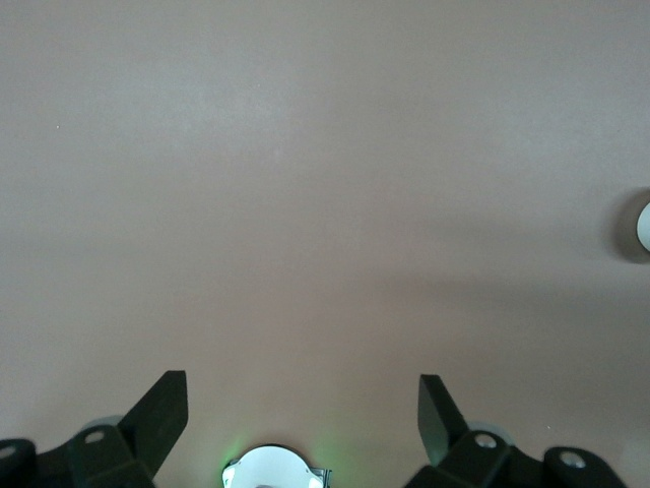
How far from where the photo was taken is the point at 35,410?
730mm

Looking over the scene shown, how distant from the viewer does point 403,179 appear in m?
0.607

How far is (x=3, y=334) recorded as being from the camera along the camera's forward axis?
0.697 meters

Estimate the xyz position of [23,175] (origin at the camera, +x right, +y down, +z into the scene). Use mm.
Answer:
(-492, -118, 630)

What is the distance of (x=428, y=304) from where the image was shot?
65.0 cm

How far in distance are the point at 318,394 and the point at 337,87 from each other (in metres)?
0.511

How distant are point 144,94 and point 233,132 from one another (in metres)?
0.146

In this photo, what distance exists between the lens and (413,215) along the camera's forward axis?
24.34 inches

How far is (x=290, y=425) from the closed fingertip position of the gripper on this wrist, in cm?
61.0

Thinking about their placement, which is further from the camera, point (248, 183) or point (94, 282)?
point (94, 282)

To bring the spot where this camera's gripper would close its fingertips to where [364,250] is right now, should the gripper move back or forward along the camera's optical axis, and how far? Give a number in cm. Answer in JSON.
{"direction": "forward", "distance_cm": 47.0}

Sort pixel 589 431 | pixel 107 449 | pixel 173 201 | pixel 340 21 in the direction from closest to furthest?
pixel 107 449, pixel 340 21, pixel 173 201, pixel 589 431

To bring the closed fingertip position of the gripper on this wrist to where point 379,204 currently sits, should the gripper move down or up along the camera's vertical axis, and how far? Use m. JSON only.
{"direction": "up", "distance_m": 0.130}

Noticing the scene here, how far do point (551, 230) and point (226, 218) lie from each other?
0.515 metres

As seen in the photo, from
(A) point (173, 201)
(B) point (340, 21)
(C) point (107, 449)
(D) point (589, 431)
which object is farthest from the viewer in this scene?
(D) point (589, 431)

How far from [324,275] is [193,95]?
343 mm

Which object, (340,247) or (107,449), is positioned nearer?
(107,449)

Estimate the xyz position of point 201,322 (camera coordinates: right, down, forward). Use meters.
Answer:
(-0.218, 0.128, 0.675)

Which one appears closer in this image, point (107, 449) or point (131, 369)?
point (107, 449)

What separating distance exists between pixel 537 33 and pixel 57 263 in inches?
32.81

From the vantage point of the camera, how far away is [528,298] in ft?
2.100

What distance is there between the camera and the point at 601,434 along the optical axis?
2.258ft

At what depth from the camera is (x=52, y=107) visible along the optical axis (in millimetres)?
605

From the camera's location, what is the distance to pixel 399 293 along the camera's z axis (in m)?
0.648

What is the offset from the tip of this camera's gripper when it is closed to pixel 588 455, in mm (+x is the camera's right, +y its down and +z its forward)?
(74, -11, -69)

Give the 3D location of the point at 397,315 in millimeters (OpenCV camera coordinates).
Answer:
(116, 112, 657)

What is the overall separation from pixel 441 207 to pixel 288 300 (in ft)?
0.946
